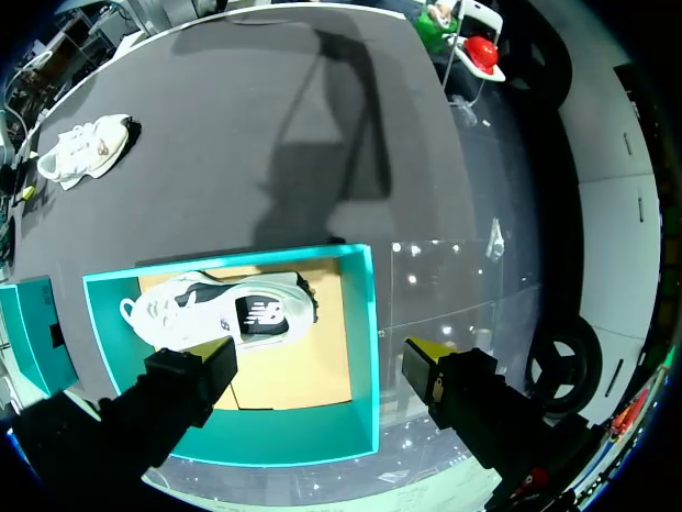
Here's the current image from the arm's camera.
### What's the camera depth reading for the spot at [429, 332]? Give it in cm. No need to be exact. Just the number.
40

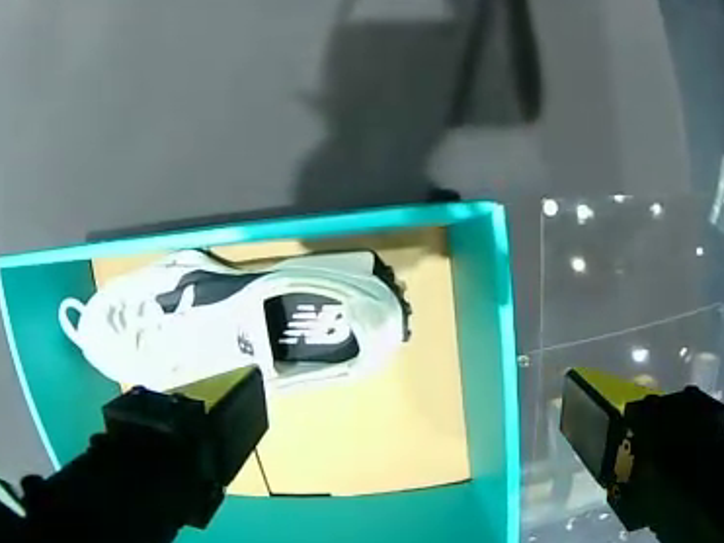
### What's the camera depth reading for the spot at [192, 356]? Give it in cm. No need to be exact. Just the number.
28

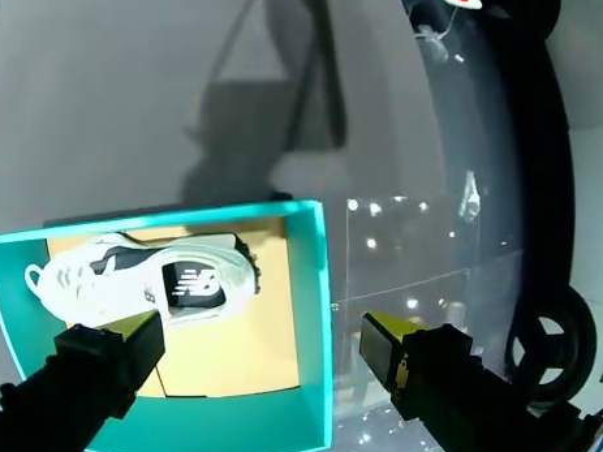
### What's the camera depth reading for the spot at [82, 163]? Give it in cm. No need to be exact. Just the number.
28

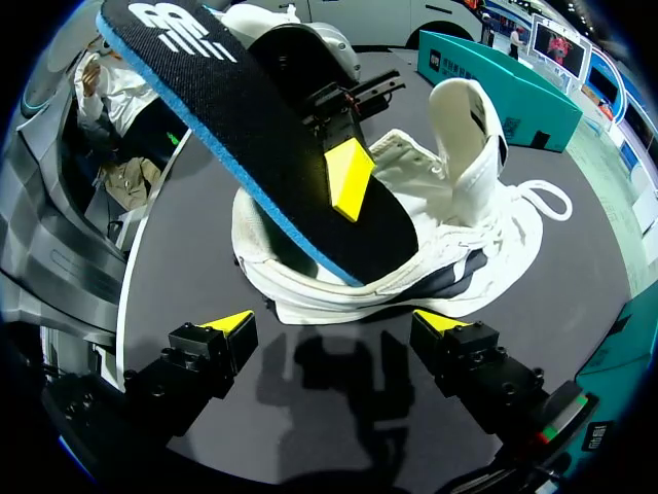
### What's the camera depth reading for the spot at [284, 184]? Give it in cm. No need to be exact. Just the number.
9

